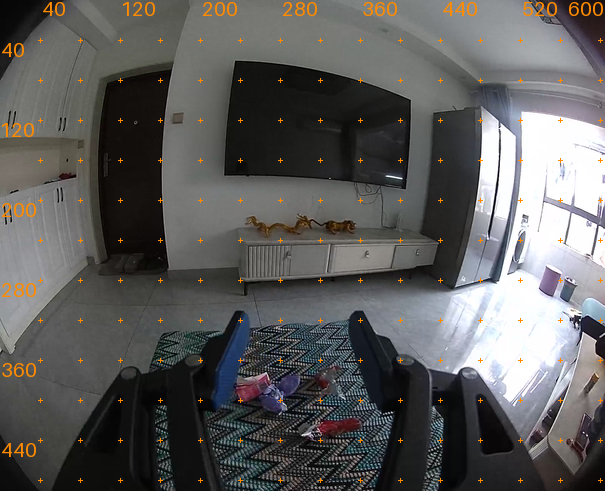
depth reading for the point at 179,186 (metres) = 1.5
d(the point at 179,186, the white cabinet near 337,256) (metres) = 1.3
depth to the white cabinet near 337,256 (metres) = 1.7
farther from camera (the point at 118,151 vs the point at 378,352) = point at 118,151
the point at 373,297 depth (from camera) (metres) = 1.7
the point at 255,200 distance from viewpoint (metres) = 1.7
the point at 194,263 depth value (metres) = 1.7
